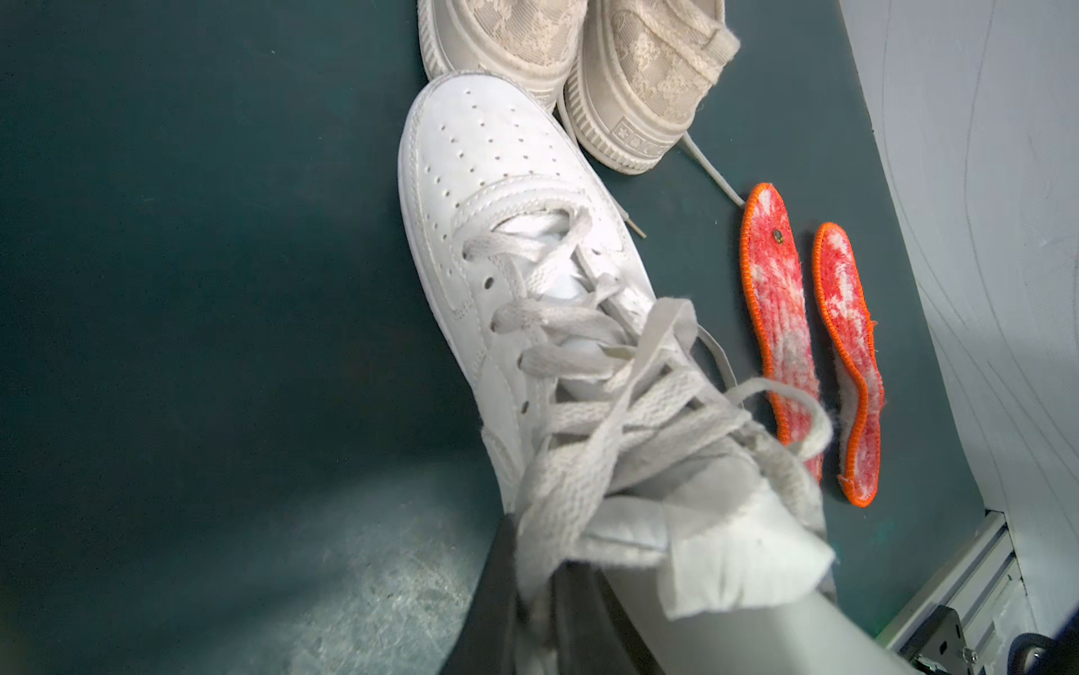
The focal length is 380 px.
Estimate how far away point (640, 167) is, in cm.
23.4
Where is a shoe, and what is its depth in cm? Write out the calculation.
Pixel: (515, 38)
Opposite edges: (421, 55), (576, 55)
Apparent size = 576 − 421 = 155 px
True size ≈ 7.7 cm
Depth = focal length × true size / apparent size = 380 × 7.7 / 155 = 18.9 cm
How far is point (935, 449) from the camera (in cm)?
40.3
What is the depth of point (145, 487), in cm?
12.7
